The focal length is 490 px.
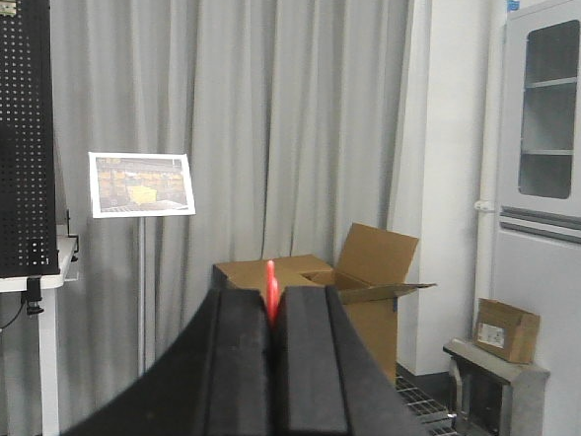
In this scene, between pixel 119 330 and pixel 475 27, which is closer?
pixel 119 330

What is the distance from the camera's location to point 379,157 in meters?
2.220

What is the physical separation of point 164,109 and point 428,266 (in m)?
1.396

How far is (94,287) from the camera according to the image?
74.19 inches

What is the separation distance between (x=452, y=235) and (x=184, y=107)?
1360mm

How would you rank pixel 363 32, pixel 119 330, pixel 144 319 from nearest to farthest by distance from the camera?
pixel 144 319 → pixel 119 330 → pixel 363 32

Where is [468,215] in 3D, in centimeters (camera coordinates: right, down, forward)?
(83.4, -1.3, 234.2)

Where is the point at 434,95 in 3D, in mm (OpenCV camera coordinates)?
(655, -561, 2236)

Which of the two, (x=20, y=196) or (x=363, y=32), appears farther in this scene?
(x=363, y=32)

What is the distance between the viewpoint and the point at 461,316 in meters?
2.411

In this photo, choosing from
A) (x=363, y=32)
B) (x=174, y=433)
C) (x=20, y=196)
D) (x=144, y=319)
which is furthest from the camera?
(x=363, y=32)

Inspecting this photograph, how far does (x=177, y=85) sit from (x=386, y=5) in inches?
38.88

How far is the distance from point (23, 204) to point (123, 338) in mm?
955

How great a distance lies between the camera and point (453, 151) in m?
2.286

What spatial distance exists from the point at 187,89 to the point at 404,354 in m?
1.614

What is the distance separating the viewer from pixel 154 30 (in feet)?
6.096

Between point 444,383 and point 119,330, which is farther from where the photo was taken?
point 444,383

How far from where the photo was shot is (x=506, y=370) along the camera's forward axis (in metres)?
1.933

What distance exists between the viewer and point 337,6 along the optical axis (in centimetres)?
211.8

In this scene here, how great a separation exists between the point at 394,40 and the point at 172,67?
3.266 feet

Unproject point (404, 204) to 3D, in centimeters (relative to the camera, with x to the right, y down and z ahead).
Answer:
(53.0, -6.3, 228.7)

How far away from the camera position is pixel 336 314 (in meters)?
0.094

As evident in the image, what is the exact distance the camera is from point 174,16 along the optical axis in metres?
1.862
